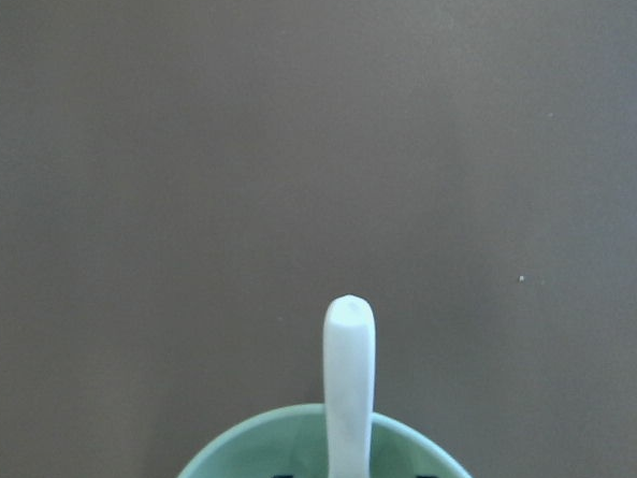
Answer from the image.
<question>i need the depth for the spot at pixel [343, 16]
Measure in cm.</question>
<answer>25.6 centimetres</answer>
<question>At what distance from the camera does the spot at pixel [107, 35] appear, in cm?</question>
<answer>27.6 centimetres</answer>
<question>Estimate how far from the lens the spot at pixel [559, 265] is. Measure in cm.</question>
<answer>22.4 centimetres</answer>
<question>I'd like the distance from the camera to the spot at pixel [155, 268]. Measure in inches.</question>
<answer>10.0 inches</answer>
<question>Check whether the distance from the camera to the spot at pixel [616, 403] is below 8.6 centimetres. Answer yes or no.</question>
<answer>no</answer>
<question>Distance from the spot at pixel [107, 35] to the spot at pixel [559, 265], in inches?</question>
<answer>10.4 inches</answer>
